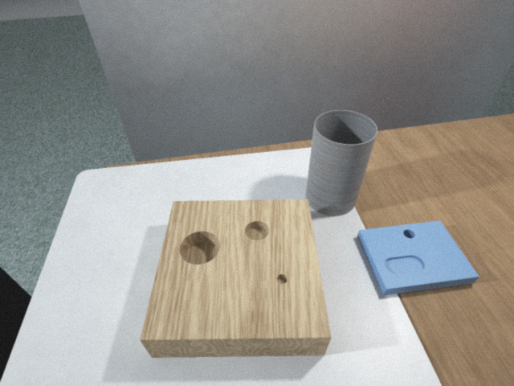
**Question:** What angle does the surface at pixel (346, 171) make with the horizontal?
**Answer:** 90 degrees.

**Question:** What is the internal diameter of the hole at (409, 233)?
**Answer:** 1.5 centimetres.

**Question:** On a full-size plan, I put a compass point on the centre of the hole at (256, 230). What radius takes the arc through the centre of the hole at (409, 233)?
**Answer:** 20.8 centimetres.

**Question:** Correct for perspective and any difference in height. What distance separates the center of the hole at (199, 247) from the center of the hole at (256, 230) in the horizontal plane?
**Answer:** 7.3 centimetres.

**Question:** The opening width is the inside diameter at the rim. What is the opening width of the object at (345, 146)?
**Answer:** 7.8 centimetres.

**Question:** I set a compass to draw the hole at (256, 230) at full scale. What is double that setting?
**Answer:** 3.0 centimetres.

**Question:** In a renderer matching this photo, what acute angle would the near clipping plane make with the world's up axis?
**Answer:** 45 degrees.

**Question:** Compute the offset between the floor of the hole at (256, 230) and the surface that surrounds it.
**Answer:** 1.2 centimetres.

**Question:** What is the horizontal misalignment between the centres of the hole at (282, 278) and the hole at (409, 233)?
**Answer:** 19.9 centimetres.

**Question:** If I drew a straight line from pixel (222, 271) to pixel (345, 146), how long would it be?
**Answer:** 20.8 centimetres.

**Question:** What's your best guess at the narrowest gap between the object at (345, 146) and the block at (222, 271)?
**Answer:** 2.8 centimetres.

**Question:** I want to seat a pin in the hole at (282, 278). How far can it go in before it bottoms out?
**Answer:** 0.7 centimetres.

